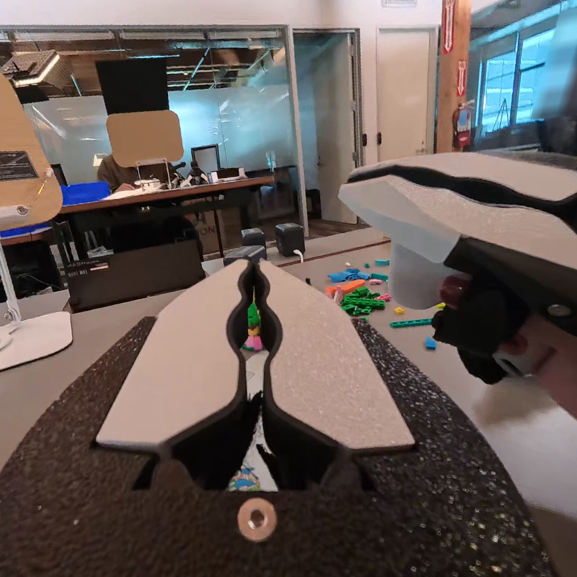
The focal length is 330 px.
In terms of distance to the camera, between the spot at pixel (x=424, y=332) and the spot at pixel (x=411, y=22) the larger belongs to the spot at pixel (x=411, y=22).
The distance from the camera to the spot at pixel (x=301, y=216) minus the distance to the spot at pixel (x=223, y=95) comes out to thirty-one inches.
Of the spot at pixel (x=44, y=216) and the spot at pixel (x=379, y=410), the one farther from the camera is the spot at pixel (x=44, y=216).
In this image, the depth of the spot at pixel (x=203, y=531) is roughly two inches.
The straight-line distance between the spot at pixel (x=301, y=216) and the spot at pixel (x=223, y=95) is sixty-eight inches.
